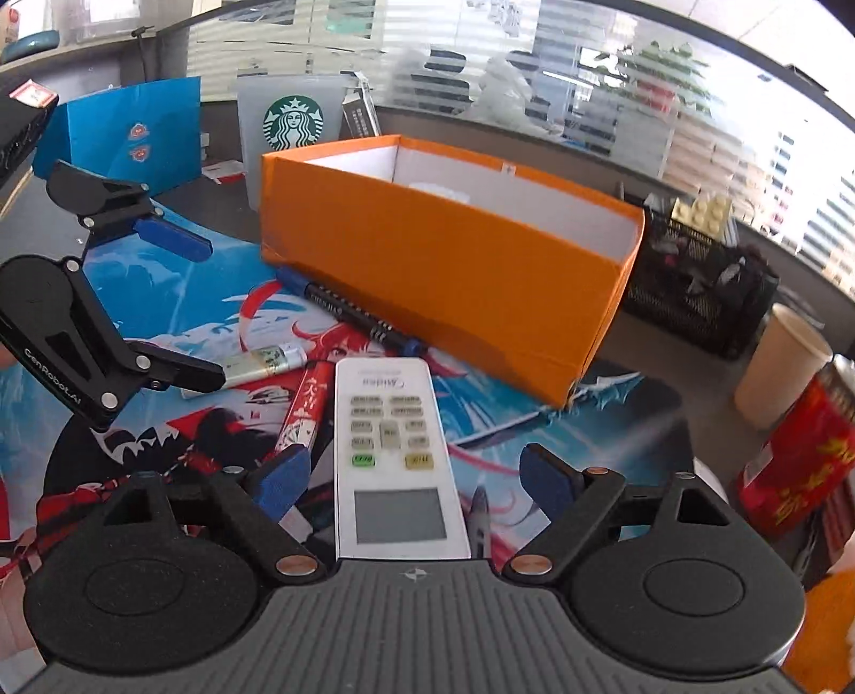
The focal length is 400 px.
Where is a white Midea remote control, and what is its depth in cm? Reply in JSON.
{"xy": [396, 493], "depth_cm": 17.0}
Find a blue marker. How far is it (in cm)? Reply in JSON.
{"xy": [405, 345], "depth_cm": 26.5}
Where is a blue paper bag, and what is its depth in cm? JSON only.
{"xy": [138, 133], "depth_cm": 43.0}
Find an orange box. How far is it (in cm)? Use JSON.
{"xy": [503, 263], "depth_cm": 22.0}
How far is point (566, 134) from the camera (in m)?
0.415
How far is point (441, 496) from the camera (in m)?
0.170
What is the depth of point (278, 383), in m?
0.238
